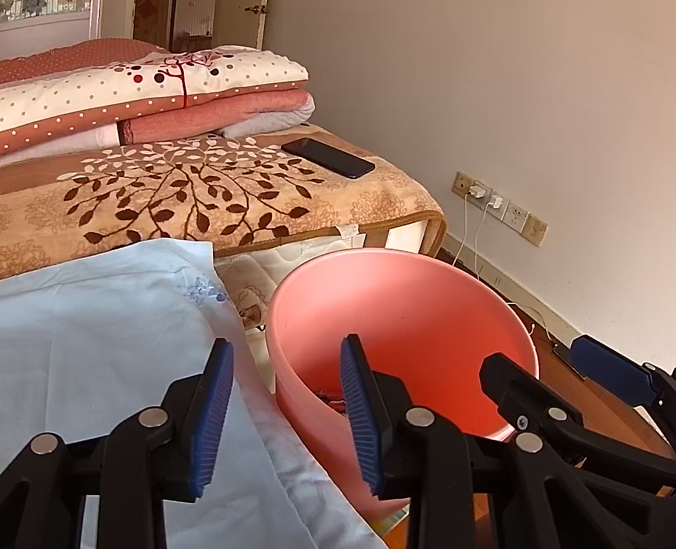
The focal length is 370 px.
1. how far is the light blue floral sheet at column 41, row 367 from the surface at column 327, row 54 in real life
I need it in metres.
2.047 m
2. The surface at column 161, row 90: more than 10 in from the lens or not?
yes
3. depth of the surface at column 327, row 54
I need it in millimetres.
1799 mm from the camera.
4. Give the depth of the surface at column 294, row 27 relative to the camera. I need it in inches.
About 76.5 in from the camera.
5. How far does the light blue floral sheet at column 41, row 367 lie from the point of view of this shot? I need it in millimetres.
About 208 mm from the camera.
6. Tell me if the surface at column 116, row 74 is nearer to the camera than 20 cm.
no
